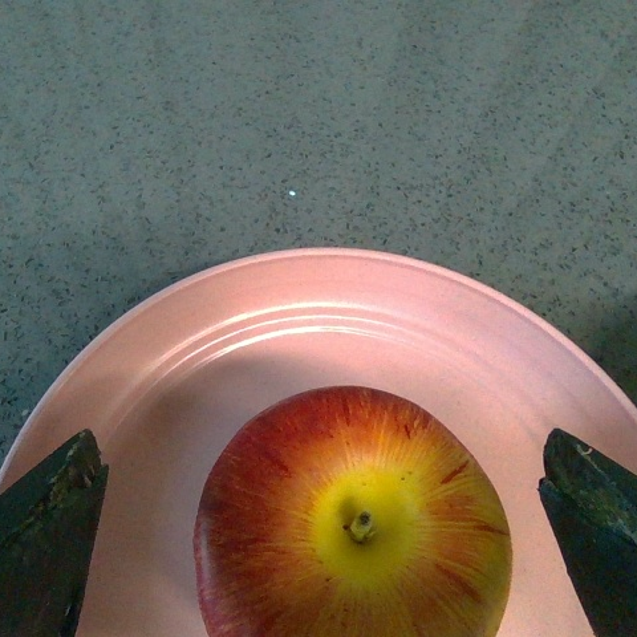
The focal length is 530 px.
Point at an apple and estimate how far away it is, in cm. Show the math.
Pixel: (349, 520)
Edge pixels: (198, 511), (503, 511)
Apparent size = 503 − 198 = 305 px
True size ≈ 6.4 cm
Depth = focal length × true size / apparent size = 530 × 6.4 / 305 = 11.1 cm
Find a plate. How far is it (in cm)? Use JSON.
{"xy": [255, 331], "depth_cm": 19.0}
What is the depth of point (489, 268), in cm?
22.4
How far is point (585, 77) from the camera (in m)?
0.288
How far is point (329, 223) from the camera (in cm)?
23.3
